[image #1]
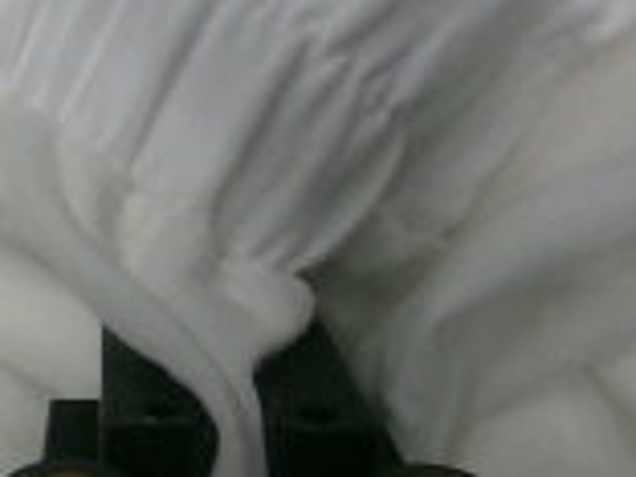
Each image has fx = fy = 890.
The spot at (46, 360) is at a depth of 0.11 meters.
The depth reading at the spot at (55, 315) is 0.12 meters.
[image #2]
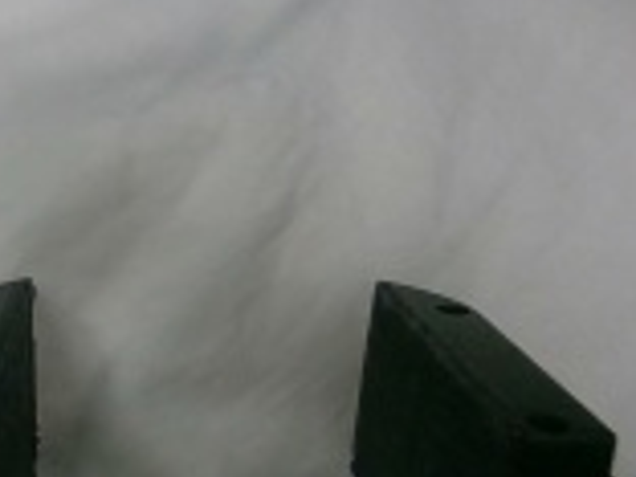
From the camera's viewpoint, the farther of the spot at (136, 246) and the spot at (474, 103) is the spot at (474, 103).
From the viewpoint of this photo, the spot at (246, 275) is 0.15 meters away.
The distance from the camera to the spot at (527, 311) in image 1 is 0.13 meters.
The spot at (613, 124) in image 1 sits 0.14 meters from the camera.
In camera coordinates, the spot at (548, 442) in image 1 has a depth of 0.12 meters.
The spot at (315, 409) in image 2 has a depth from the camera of 0.13 meters.
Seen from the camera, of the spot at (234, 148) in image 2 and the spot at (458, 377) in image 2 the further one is the spot at (234, 148) in image 2.
